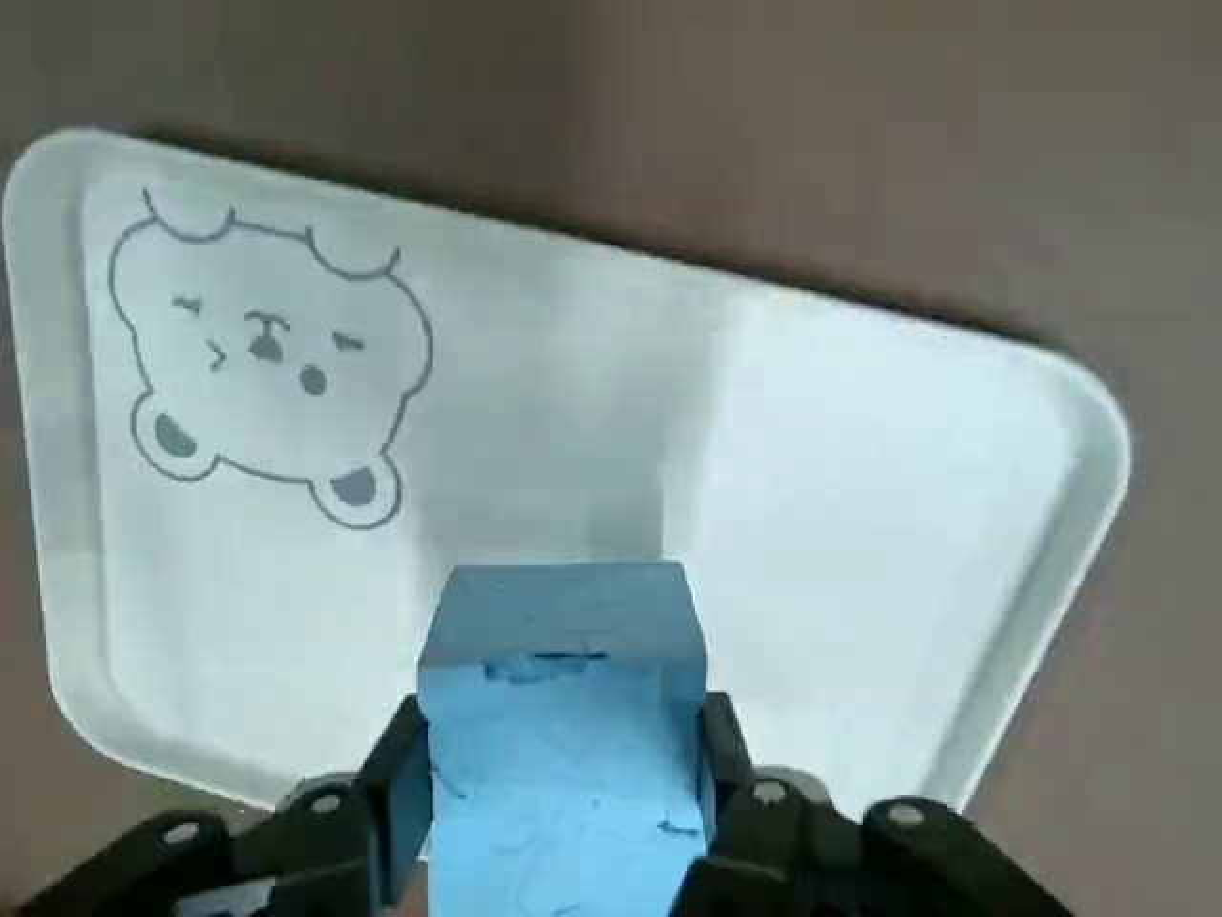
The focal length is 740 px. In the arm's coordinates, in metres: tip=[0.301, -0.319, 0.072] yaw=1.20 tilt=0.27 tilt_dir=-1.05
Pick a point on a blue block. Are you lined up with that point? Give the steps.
Blue block: at (562, 673)
Going straight down, the gripper lands at: (573, 720)
Error right in the image ≈ 0.003 m
Error up in the image ≈ 0.024 m
Image right, in the arm's axes = (cos(yaw), sin(yaw)) = (cos(1.20), sin(1.20)) = (0.362, 0.932)
Image up, in the arm's axes = (-sin(yaw), cos(yaw)) = (-0.932, 0.362)
Move = error right · image right + error up · image up = 0.003 · (0.362, 0.932) + 0.024 · (-0.932, 0.362) = (-0.021, 0.011) m
Goal = tip + move = (0.301, -0.319) + (-0.021, 0.011) = (0.280, -0.308) m
Distance to move = √((-0.021)² + 0.011²) = 0.024 m
Lined up (within 0.02 m)? 0.024 ≥ 0.02, so no
